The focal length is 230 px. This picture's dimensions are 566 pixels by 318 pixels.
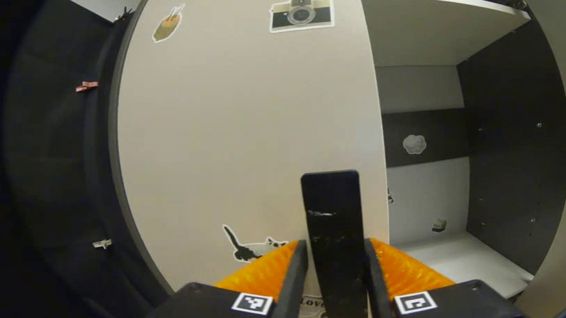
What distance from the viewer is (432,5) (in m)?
0.14

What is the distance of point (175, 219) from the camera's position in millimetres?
186

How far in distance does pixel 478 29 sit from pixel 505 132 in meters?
0.20

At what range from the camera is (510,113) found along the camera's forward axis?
20.1 centimetres

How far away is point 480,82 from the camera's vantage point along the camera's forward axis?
26.8cm

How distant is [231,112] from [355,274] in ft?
0.49

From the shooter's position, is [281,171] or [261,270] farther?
[281,171]

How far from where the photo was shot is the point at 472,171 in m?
0.35

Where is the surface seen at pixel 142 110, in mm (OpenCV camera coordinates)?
(-141, -47, 182)

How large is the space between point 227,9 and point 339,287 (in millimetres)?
260

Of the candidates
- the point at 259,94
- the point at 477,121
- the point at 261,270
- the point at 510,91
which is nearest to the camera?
the point at 261,270

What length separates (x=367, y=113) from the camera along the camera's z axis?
0.13 metres

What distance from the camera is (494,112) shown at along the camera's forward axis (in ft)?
0.81

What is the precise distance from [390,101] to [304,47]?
1.125 feet

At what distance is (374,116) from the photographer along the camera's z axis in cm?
13.3

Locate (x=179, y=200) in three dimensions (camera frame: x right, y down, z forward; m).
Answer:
(-0.093, 0.043, 0.181)

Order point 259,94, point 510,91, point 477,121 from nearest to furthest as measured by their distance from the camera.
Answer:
point 259,94
point 510,91
point 477,121

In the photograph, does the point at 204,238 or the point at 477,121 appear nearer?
the point at 204,238

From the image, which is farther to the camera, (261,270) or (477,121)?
(477,121)

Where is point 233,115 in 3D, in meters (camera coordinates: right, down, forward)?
(-0.037, -0.035, 0.158)

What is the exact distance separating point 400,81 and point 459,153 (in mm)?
231

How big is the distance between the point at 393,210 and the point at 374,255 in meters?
0.38

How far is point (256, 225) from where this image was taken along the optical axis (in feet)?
0.54
